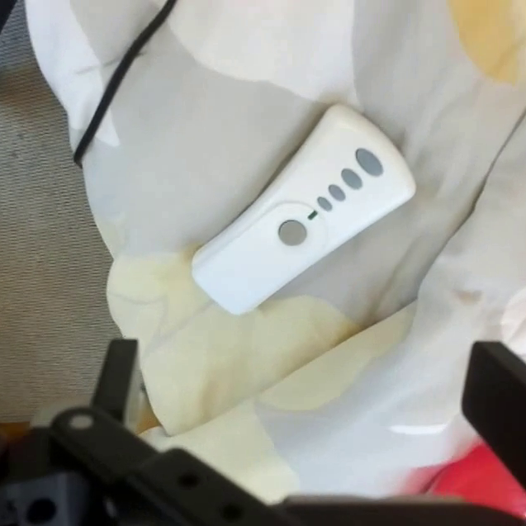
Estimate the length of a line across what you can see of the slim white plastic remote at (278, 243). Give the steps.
Physical size ≈ 13.1 cm
Edges: (218, 304), (386, 137)
Size in the image = √((386 − 218)² + (304 − 137)²) = 237 px
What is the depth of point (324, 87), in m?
0.298
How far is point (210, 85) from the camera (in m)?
0.307
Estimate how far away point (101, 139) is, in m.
0.342
